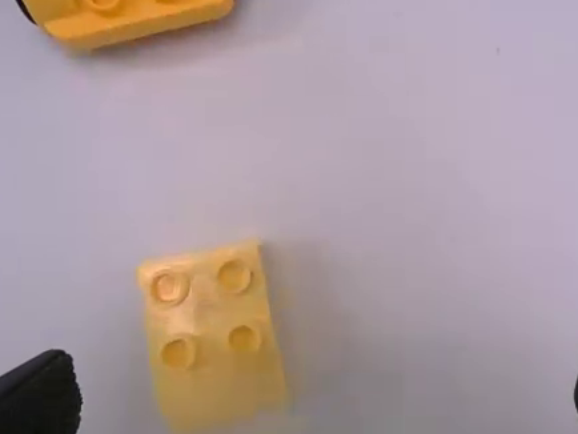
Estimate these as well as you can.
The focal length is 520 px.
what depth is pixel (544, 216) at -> 15.9 cm, roughly.
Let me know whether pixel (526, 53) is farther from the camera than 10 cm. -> yes
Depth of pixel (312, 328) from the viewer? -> It's roughly 15.2 cm from the lens.
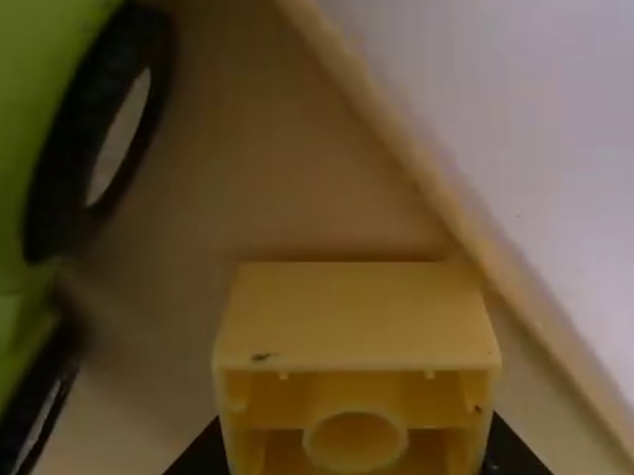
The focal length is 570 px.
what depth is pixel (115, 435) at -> 10.9 cm, roughly.
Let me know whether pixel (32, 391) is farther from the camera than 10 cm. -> no
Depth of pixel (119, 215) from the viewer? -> It's roughly 8.4 cm from the lens.
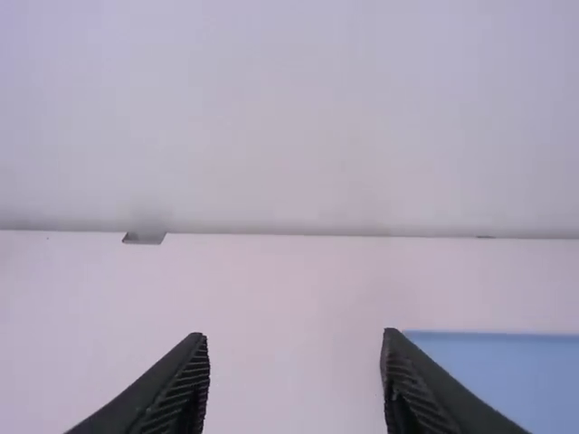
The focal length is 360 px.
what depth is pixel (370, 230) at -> 61.1 cm, roughly.
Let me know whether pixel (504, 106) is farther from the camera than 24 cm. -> yes
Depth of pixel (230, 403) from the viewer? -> It's roughly 34.8 cm from the lens.
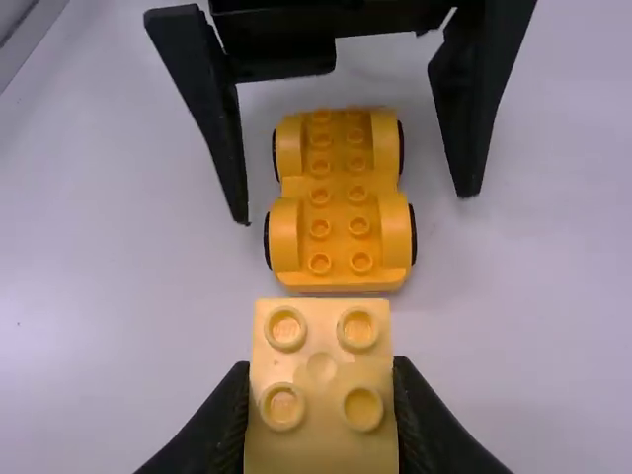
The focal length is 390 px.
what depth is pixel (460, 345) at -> 15.2 cm, roughly.
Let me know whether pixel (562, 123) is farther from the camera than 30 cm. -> no
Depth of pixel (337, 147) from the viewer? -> It's roughly 17.5 cm from the lens.
